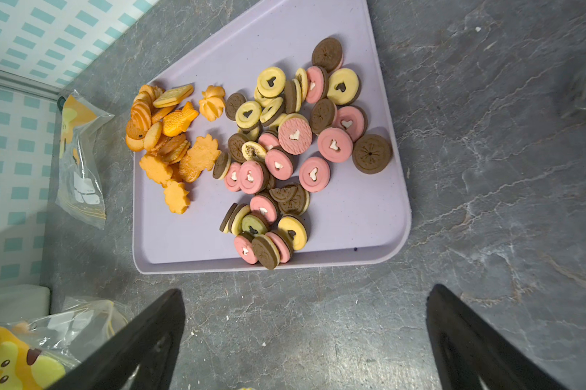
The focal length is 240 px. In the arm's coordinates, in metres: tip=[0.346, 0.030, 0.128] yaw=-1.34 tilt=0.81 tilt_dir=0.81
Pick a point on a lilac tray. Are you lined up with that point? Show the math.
Lilac tray: pixel (359, 213)
Spot straight below the gripper: (372, 266)
Offset right in the picture ≈ -0.012 m
Offset up in the picture ≈ 0.037 m
Picture right, in the arm's axes = (cos(yaw), sin(yaw)) = (cos(-1.34), sin(-1.34)) = (0.229, -0.973)
Picture up, in the arm's axes = (-sin(yaw), cos(yaw)) = (0.973, 0.229)
Move = offset right × picture right + offset up × picture up = -0.012 × (0.229, -0.973) + 0.037 × (0.973, 0.229) = (0.033, 0.020) m
New position = tip + move = (0.346, 0.030) + (0.033, 0.020) = (0.379, 0.050) m
Length of the move = √(0.033² + 0.020²) = 0.039 m
Lined up (within 0.02 m)? 0.039 ≥ 0.02, so no
